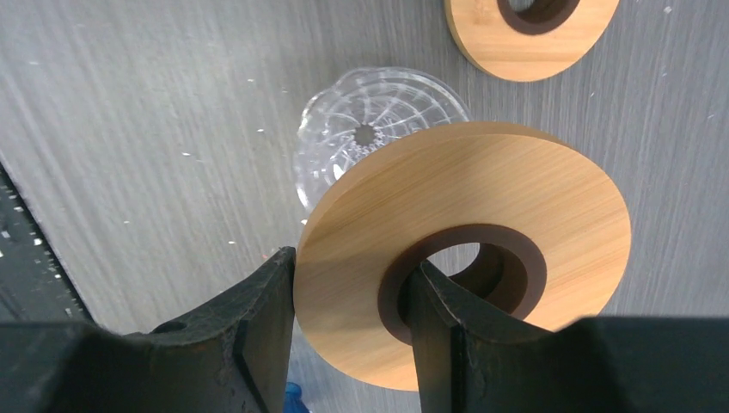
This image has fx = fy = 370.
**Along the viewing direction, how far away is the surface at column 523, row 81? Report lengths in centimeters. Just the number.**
25.8

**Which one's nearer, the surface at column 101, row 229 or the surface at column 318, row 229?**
surface at column 318, row 229

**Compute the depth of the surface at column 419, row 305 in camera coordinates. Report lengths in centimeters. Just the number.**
11.0

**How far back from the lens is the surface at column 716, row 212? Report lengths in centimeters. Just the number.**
37.4

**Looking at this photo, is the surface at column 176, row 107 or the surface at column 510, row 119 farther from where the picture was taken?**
surface at column 510, row 119

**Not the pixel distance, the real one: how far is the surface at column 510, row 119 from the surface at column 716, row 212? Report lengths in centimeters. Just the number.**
26.5

